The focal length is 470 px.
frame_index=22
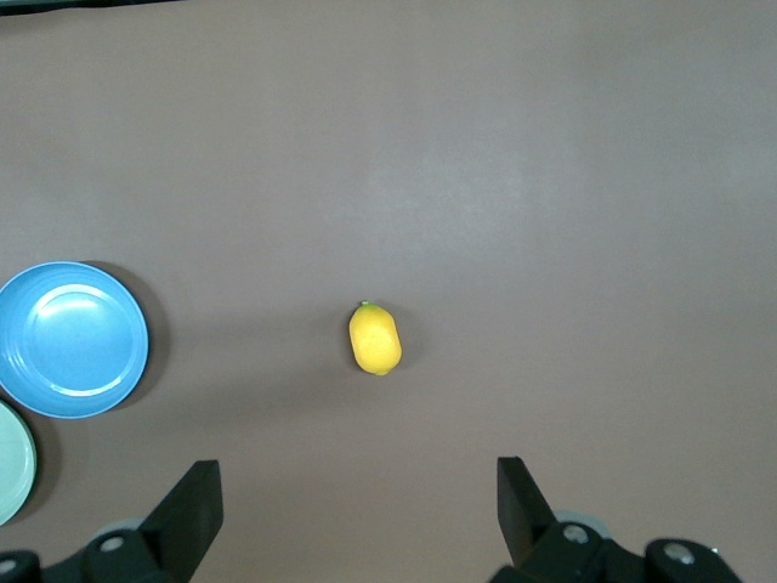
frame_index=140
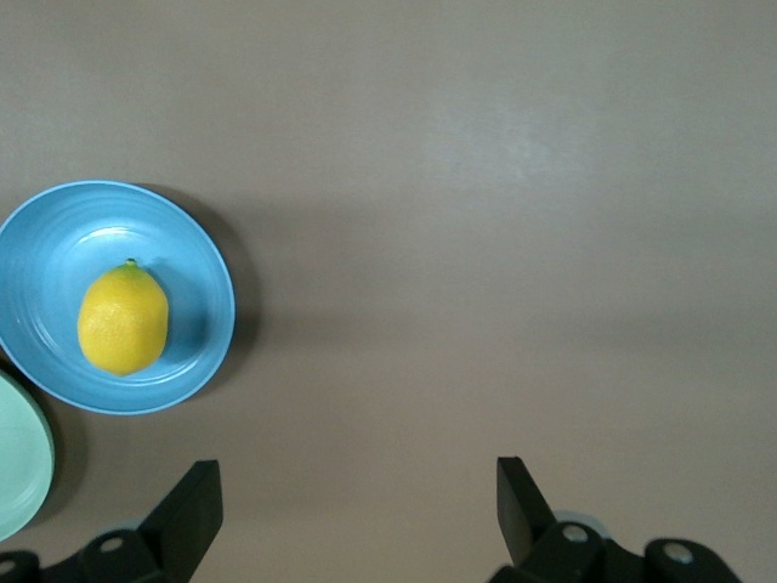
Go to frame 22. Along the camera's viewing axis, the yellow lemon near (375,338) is 55.0 centimetres out.
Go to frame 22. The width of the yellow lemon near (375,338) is 5.8 centimetres.
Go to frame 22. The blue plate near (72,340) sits 58.9 centimetres from the camera.
